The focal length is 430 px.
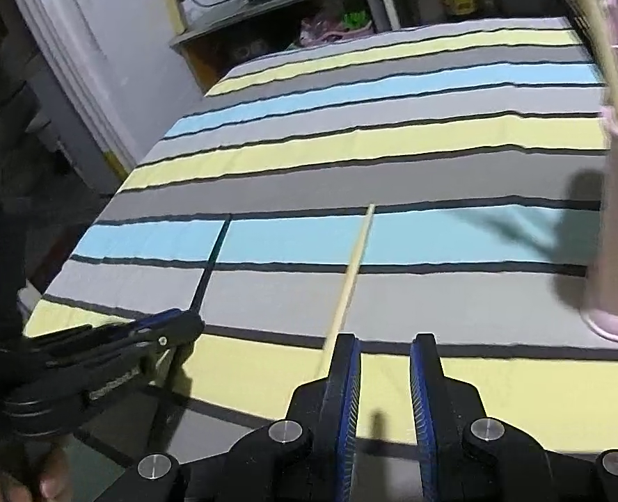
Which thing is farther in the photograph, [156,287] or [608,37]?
[156,287]

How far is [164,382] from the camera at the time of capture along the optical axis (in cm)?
25.7

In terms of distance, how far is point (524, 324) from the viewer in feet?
0.62

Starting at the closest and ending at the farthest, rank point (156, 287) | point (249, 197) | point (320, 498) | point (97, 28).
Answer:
point (320, 498), point (156, 287), point (249, 197), point (97, 28)

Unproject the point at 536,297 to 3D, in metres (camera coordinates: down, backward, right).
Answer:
(0.024, -0.194, 0.114)

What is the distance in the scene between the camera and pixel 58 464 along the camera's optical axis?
0.17 meters

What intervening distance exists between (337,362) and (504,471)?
5.2 centimetres

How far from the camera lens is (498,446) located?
0.224 ft

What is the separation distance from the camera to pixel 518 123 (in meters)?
0.29

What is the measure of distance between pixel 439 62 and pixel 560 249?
29.0 centimetres

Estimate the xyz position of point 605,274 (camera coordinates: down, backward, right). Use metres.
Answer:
(0.011, -0.150, 0.124)

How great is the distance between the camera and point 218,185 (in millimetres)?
394

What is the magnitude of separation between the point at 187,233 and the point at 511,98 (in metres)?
0.30

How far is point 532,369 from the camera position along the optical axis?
0.559ft

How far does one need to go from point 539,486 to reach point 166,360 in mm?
253

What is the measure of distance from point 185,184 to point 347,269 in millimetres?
235

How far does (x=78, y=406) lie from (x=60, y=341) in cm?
8.3

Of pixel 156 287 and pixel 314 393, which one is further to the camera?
pixel 156 287

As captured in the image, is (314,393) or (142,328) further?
(142,328)

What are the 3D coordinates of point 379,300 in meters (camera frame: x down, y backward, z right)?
(0.028, -0.235, 0.039)

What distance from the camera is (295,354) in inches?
9.23

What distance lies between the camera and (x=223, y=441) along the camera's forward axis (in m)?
0.21

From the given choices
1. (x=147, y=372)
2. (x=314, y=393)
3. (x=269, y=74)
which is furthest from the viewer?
(x=269, y=74)
